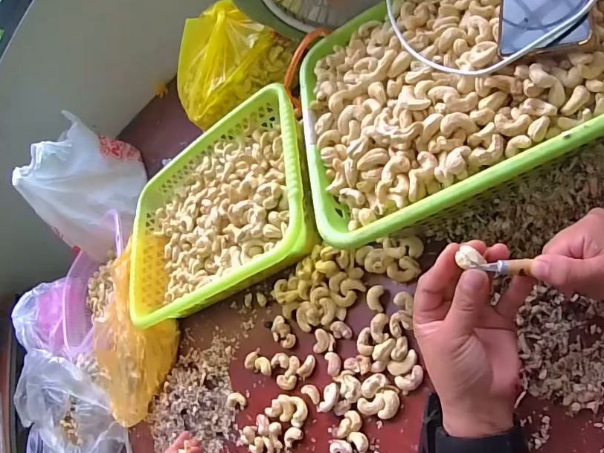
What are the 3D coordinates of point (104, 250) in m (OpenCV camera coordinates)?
(-0.390, 0.041, 0.836)

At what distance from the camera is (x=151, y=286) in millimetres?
644

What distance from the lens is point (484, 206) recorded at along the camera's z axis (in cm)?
38.9

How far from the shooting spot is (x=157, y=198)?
0.701 metres

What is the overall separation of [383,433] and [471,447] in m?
0.137

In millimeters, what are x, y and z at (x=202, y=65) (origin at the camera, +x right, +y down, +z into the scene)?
(-158, -238, 649)

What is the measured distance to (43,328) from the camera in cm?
88.9

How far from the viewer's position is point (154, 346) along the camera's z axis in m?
0.631

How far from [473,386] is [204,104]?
0.548 meters

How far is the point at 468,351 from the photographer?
0.274 m

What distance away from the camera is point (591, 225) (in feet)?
0.830

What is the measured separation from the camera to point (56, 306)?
0.850m

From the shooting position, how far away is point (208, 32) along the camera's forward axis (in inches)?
25.11

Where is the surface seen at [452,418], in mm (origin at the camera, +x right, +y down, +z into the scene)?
(100, 135, 286)
